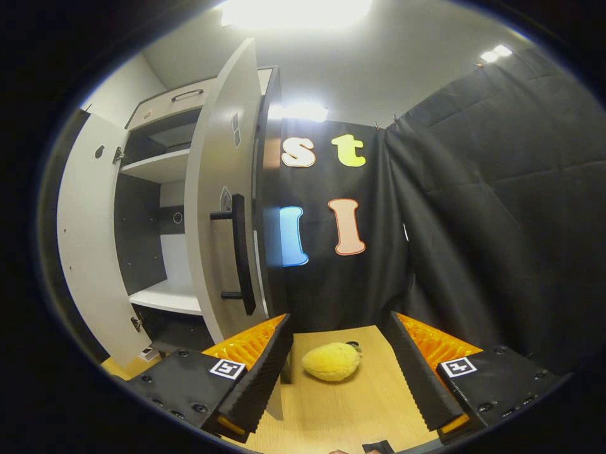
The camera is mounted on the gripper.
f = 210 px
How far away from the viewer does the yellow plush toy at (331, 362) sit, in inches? 19.4
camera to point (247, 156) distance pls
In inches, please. 14.3
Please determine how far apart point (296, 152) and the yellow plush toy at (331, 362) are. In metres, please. 1.118
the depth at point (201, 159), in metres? 0.173
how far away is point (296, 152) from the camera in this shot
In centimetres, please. 106.6
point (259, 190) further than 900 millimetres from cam No.
